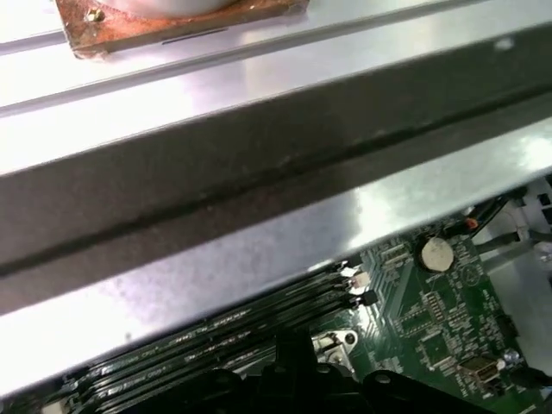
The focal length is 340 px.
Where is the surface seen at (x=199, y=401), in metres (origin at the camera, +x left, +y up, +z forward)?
(0.021, -0.053, 0.094)

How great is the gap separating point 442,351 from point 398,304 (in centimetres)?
3.6

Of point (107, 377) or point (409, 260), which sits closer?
point (107, 377)

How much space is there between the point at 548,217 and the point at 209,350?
227 millimetres

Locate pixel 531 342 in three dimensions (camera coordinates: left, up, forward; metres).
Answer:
(-0.164, -0.084, 0.216)

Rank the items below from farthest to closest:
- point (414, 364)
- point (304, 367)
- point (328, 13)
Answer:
point (328, 13)
point (414, 364)
point (304, 367)

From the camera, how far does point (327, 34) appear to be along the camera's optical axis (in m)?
0.234

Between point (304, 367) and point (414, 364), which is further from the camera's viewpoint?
point (414, 364)

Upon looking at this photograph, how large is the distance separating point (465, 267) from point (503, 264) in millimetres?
43

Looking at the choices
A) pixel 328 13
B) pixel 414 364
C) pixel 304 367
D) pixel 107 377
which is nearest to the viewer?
pixel 304 367

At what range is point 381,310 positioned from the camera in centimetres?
18.9

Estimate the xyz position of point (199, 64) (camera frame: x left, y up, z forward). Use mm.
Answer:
(48, 93, 217)

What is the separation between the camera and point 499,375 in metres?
0.194

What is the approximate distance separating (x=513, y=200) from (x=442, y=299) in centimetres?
9.9

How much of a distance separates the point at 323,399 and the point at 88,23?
235 mm

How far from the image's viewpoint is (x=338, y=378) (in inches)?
4.08

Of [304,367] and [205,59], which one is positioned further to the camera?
[205,59]

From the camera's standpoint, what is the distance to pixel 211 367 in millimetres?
167

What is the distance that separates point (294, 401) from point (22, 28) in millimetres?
254

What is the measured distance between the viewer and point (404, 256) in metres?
0.197

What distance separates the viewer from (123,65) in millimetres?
210

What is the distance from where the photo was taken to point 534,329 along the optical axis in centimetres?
21.8

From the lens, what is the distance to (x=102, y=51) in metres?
0.207
